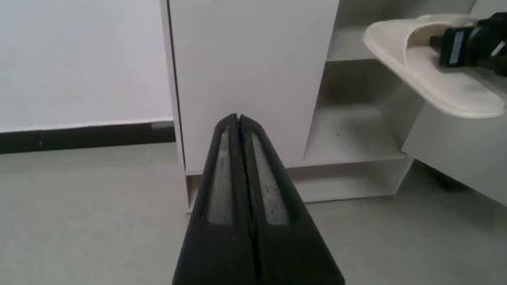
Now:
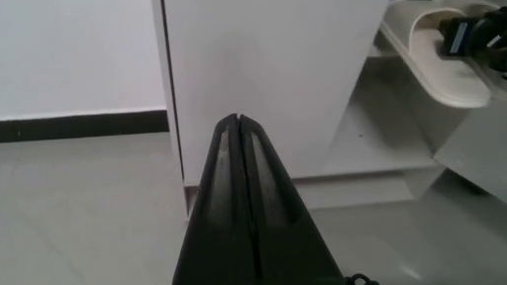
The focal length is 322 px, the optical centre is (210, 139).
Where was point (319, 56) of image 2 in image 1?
[288, 57]
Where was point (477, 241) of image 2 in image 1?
[446, 226]
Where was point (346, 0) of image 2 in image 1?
[303, 13]
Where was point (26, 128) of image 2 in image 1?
[47, 138]
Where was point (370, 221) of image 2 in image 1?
[351, 211]
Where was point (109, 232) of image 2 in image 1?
[120, 223]
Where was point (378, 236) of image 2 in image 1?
[358, 223]
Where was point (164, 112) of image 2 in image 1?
[170, 121]
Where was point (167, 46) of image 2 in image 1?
[173, 49]
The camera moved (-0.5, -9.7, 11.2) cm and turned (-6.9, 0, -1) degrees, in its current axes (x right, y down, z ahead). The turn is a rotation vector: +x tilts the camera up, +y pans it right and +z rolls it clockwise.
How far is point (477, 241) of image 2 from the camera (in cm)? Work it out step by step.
Match in image 1: (446, 226)
Lens distortion: too large to triangulate
Estimated depth ~ 69.9 cm
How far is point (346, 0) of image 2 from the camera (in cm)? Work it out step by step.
Match in image 1: (303, 13)
Lens distortion: small
Corrected for the turn = (303, 13) rotated by (6.9, 0, 1) degrees = (311, -32)
Disparity in x = 311 - 346 = -35 px
Pixels from centre = 311 - 210 = 101 px
Depth = (focal length * move right - pixels from centre * move ahead) / disparity = (322 * (-0.5) - 101 * 11.2) / (-35) = (-161 - 1131.2) / (-35) = -1292.2 / (-35) = 36.9 cm
